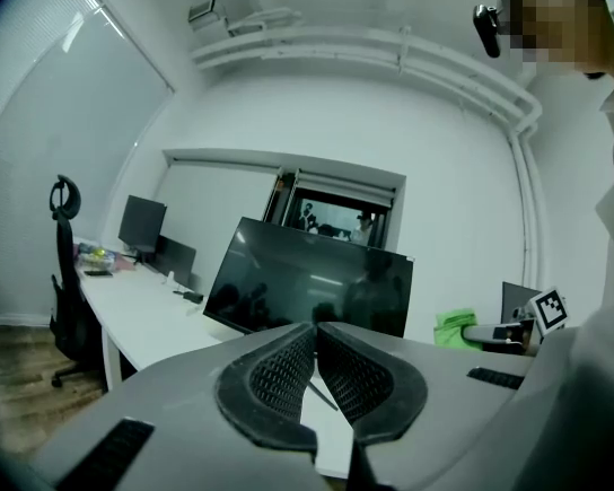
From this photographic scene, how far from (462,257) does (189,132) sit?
2386mm

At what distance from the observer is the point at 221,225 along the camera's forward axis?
1.196 metres

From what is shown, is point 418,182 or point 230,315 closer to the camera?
point 230,315

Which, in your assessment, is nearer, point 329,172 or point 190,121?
point 329,172

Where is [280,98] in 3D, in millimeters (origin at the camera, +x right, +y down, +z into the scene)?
(-235, -1249, 1172)

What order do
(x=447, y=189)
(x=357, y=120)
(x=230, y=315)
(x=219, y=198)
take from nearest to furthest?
(x=230, y=315)
(x=447, y=189)
(x=357, y=120)
(x=219, y=198)

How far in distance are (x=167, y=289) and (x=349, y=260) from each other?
986 mm

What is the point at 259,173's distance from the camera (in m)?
1.226

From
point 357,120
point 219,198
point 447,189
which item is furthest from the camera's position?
point 219,198

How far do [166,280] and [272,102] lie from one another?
158.8cm

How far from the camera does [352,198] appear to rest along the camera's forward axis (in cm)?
114.6

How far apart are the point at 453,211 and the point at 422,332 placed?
0.733 metres

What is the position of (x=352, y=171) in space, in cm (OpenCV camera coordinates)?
(29.8, -48.8, 103.8)

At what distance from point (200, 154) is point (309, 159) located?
1.010m

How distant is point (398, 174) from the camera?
36.08 inches

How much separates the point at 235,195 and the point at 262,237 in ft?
2.747

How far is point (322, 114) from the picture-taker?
1.074 meters

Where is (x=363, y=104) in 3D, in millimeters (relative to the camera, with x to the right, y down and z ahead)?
(438, -1097, 1051)

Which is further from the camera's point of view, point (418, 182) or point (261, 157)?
point (261, 157)

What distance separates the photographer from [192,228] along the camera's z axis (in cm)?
123.1

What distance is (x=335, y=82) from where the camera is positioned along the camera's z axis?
3.743 feet

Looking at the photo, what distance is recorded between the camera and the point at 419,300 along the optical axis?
0.794m

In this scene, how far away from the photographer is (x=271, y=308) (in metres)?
0.492
